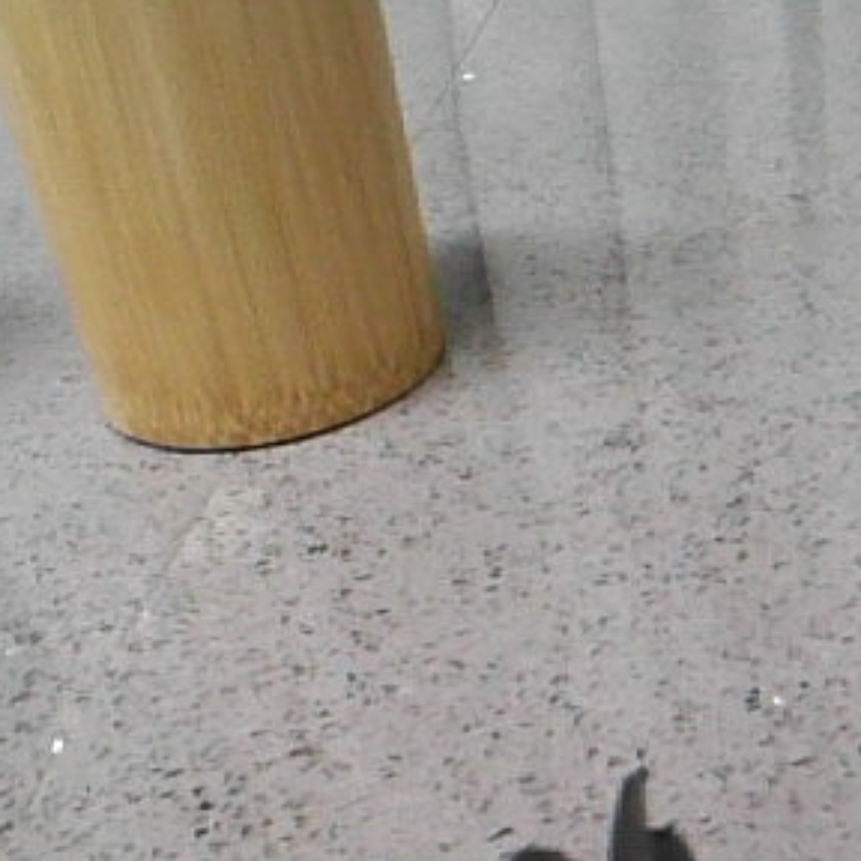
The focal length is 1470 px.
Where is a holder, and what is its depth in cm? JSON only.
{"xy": [198, 142], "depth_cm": 28.2}
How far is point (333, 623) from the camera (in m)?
0.257
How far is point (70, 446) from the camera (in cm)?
33.2
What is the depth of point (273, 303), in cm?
30.2
